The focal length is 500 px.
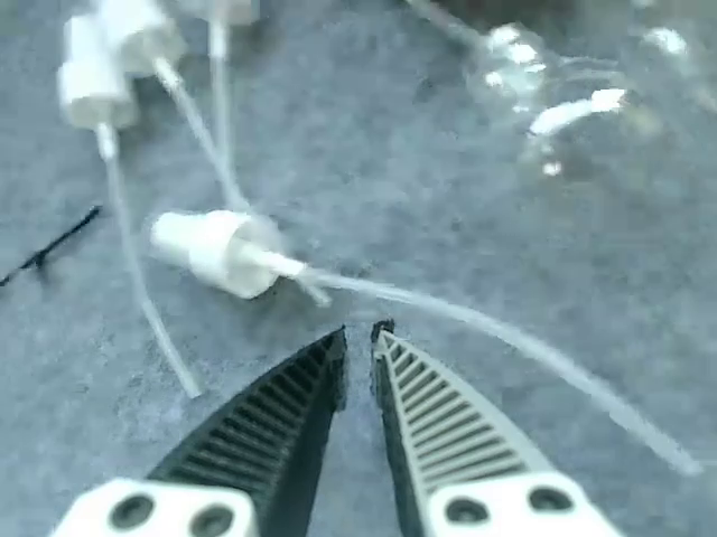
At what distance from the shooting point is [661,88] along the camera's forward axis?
4.78 inches

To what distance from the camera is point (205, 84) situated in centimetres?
16.4

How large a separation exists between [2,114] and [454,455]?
208 mm

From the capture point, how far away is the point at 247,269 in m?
0.14

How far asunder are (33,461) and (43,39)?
0.15 meters

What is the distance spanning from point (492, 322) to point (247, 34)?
11.6 centimetres

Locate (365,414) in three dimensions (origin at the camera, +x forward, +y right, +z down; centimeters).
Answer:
(13.9, 0.2, 4.0)

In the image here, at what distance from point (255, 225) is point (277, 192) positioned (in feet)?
0.04

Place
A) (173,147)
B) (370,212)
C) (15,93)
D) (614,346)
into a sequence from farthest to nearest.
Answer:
(15,93) → (173,147) → (370,212) → (614,346)

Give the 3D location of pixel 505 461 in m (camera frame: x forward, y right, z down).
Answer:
(0.086, 0.025, 0.033)

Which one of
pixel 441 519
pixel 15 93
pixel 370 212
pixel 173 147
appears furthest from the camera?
pixel 15 93

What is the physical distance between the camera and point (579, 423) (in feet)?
0.40

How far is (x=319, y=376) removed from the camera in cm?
11.6

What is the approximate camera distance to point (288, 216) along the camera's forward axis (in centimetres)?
15.1

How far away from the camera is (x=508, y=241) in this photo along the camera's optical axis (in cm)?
13.0

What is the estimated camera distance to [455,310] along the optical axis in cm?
13.4

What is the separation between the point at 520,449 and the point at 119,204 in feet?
0.49

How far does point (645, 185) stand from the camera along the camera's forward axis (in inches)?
4.77

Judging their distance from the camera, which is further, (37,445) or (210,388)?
(37,445)

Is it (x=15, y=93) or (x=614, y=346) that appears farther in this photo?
(x=15, y=93)

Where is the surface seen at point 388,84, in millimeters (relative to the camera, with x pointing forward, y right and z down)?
(144, 9, -52)

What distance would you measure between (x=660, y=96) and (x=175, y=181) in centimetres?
14.0

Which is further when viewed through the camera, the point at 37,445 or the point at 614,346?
the point at 37,445
